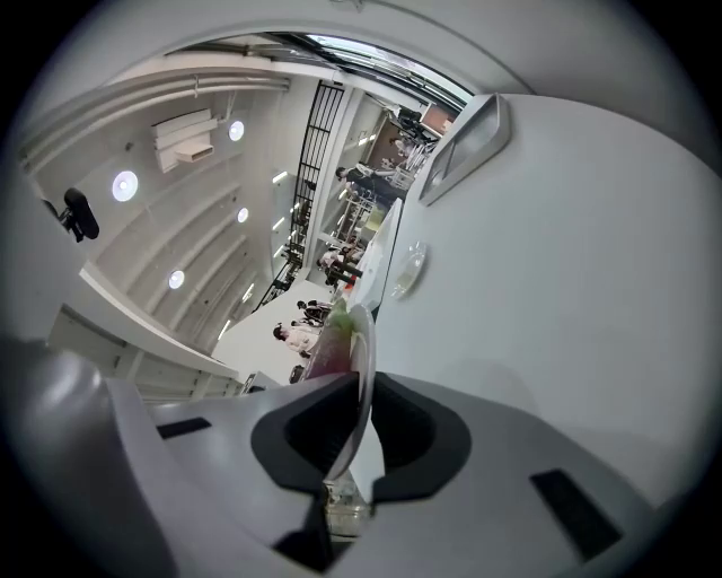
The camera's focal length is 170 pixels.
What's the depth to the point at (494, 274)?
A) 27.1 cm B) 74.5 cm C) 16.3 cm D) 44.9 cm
C
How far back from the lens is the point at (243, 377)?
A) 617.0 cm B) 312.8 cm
B
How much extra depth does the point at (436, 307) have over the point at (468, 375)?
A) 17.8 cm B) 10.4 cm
B
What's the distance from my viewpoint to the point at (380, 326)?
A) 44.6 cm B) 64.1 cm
A
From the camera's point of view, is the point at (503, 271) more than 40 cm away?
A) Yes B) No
B
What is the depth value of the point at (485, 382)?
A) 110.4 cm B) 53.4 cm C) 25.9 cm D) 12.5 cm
D
